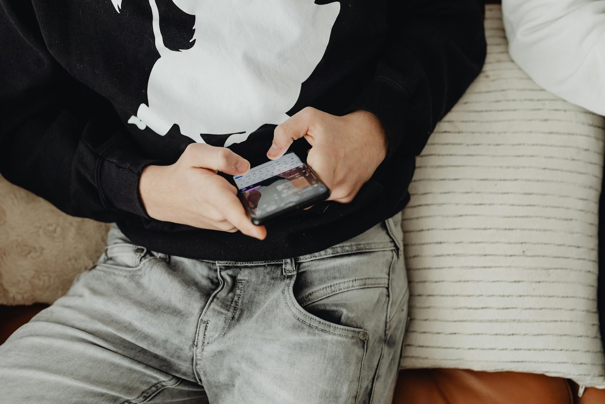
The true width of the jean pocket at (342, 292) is 10.1 cm.
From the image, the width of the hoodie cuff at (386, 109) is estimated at 6.7 cm.
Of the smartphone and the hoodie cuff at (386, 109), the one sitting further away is the hoodie cuff.
